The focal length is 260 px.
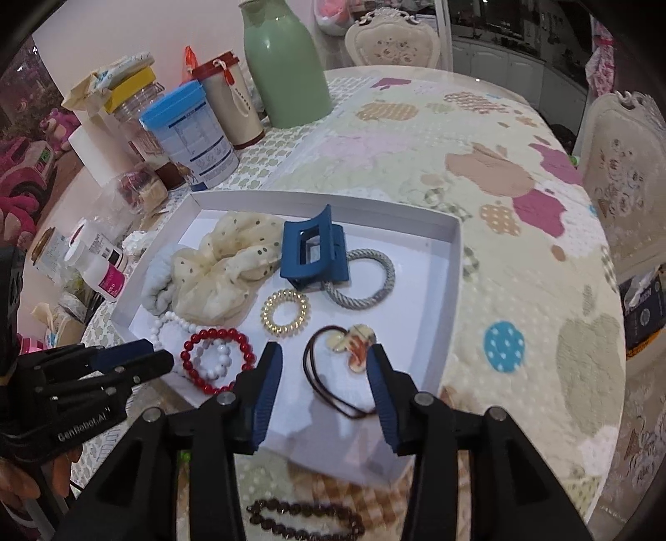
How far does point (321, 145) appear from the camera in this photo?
1.129 feet

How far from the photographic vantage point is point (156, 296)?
0.749ft

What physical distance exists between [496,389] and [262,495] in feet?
0.63

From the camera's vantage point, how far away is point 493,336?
0.533 ft

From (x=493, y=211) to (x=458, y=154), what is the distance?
11.3cm

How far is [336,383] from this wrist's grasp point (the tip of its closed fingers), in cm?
5.8

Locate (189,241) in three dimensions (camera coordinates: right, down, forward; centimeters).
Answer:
(-17.4, -5.7, 30.2)

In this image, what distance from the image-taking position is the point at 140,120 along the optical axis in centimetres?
25.1

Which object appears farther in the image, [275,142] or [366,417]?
[275,142]

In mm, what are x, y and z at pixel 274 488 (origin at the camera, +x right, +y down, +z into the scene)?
(-35, 152, 143)

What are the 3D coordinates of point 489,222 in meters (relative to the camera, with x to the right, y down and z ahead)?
(0.170, -0.063, 0.212)

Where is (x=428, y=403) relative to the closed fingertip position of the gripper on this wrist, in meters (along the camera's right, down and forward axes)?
(0.035, 0.003, -0.056)

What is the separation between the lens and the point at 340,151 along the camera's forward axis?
0.32 metres

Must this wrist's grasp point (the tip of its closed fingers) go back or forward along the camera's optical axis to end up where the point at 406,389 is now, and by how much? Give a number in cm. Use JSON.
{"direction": "back", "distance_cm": 4.5}

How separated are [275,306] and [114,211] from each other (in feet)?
1.25

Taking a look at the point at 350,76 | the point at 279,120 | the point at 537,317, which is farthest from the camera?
the point at 350,76

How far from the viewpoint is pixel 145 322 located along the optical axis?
252mm

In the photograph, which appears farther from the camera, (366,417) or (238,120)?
(238,120)

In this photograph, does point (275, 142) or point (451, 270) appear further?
point (275, 142)

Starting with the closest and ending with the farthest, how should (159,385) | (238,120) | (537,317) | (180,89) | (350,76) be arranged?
(537,317), (159,385), (180,89), (238,120), (350,76)

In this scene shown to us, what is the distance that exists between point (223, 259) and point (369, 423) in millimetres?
180

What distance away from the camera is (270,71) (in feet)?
1.02

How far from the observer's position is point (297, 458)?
0.488ft

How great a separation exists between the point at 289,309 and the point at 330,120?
0.36 meters

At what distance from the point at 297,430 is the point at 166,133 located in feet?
1.28

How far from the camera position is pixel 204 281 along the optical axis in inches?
8.42

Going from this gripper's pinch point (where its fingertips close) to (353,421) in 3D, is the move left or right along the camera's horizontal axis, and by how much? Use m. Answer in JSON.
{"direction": "right", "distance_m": 0.021}
